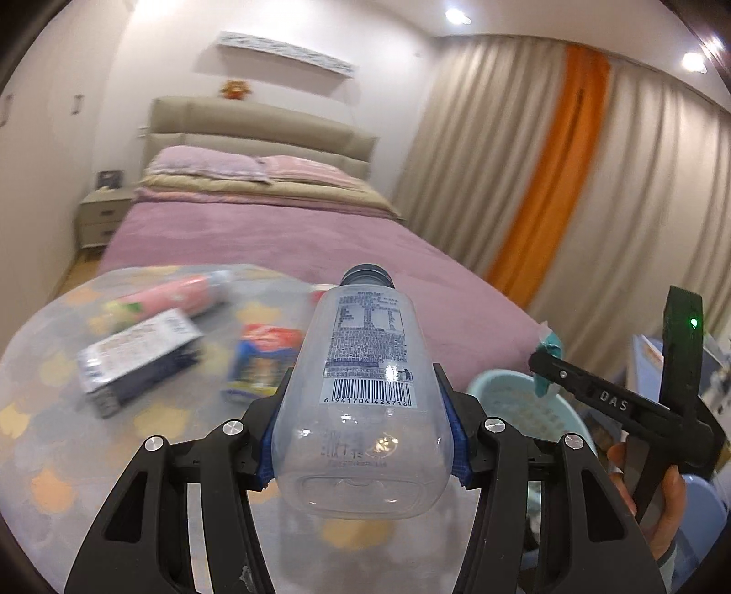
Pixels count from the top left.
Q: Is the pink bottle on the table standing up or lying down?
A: Lying on its side
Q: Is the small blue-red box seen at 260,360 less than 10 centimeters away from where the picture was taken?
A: No
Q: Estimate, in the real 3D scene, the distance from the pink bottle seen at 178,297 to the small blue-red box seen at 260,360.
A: Around 11.8 centimeters
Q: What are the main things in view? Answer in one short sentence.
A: A clear bottle in a gripper, a table with a few items on it, a bed, a nightstand, curtains and a basin are in view.
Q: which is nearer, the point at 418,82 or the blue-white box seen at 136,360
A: The blue-white box seen at 136,360
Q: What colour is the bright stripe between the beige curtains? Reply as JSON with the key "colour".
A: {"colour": "orange"}
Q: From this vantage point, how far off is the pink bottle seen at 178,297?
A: Around 25.6 centimeters
